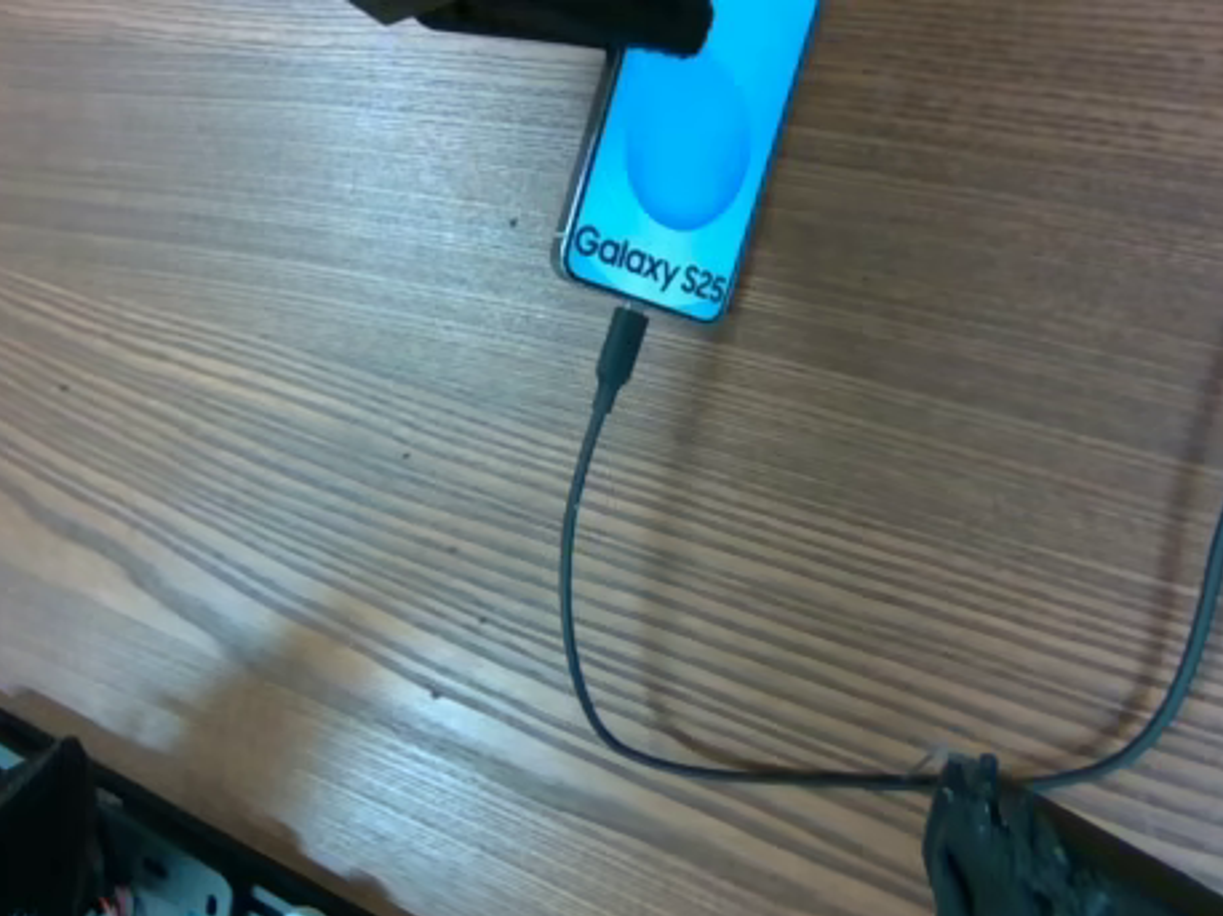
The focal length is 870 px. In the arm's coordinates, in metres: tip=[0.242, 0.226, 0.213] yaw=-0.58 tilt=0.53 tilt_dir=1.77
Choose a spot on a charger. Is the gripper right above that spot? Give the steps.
Charger: at (620, 351)
Going straight down, the gripper lands at: (763, 546)
Gap right in the picture ≈ -0.052 m
Gap up in the picture ≈ 0.068 m
Picture right, in the arm's axes = (cos(yaw), sin(yaw)) = (cos(-0.58), sin(-0.58)) = (0.836, -0.548)
Picture up, in the arm's axes = (-sin(yaw), cos(yaw)) = (0.548, 0.836)
Move = gap right × picture right + gap up × picture up = -0.052 × (0.836, -0.548) + 0.068 × (0.548, 0.836) = (-0.006, 0.085) m
Target = tip + move = (0.242, 0.226) + (-0.006, 0.085) = (0.236, 0.311) m
Length of the move = √((-0.006)² + 0.085²) = 0.085 m
Lined up (within 0.02 m)? 0.085 ≥ 0.02, so no
